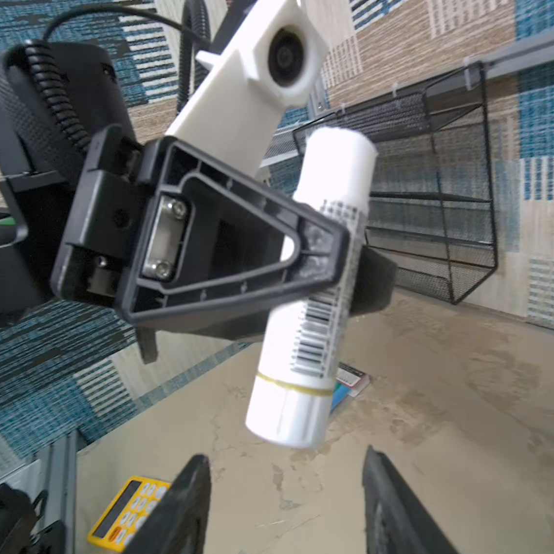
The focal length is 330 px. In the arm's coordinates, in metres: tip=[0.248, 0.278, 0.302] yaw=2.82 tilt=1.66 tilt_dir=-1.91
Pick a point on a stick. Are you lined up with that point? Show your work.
Stick: pixel (307, 329)
Spot straight below the gripper: (284, 476)
Error right in the picture ≈ 0.016 m
Error up in the picture ≈ 0.015 m
Picture right, in the arm's axes = (cos(yaw), sin(yaw)) = (cos(2.82), sin(2.82)) = (-0.949, 0.316)
Picture up, in the arm's axes = (-sin(yaw), cos(yaw)) = (-0.316, -0.949)
Move = error right × picture right + error up × picture up = 0.016 × (-0.949, 0.316) + 0.015 × (-0.316, -0.949) = (-0.020, -0.009) m
Target = tip + move = (0.248, 0.278) + (-0.020, -0.009) = (0.228, 0.269) m
Distance to move = √((-0.020)² + (-0.009)²) = 0.022 m
Lined up (within 0.02 m)? 0.022 ≥ 0.02, so no
